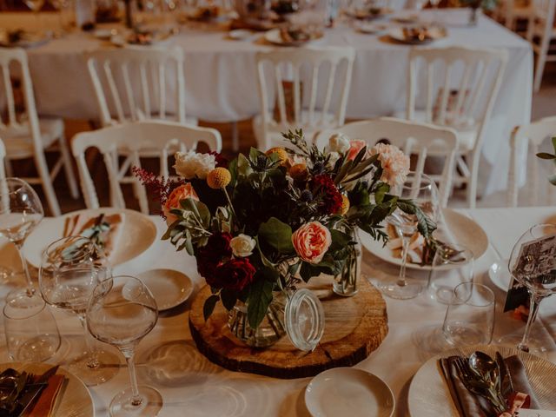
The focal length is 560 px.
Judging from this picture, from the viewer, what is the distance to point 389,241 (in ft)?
4.34

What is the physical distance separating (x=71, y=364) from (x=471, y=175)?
2.01 meters

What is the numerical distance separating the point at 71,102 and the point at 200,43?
718 mm

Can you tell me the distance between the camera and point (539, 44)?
498cm

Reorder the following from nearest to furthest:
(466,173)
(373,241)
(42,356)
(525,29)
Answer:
1. (42,356)
2. (373,241)
3. (466,173)
4. (525,29)

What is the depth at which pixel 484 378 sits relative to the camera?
929 millimetres

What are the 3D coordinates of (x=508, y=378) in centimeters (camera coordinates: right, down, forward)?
(38, 28, 93)

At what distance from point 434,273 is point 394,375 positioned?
333 mm

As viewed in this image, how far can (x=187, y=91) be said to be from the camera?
2.85 metres

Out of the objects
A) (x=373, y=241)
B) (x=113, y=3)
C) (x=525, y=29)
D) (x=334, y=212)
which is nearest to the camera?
(x=334, y=212)

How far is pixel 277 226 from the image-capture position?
85 cm

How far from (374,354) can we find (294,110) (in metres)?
1.75

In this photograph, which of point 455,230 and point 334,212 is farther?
point 455,230

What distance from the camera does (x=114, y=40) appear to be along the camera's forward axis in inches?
115

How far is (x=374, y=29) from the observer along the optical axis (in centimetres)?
310

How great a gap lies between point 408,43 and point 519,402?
2298 mm

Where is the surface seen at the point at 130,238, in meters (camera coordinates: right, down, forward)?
(-0.37, 0.07, 1.40)

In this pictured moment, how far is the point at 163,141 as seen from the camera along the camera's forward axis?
1678 mm

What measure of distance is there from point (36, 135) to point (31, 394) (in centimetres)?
191

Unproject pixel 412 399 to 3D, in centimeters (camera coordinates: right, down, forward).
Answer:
(22, 31, 92)

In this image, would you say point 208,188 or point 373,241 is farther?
point 373,241

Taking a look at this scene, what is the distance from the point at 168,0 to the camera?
3.56 m

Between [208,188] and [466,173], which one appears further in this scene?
[466,173]
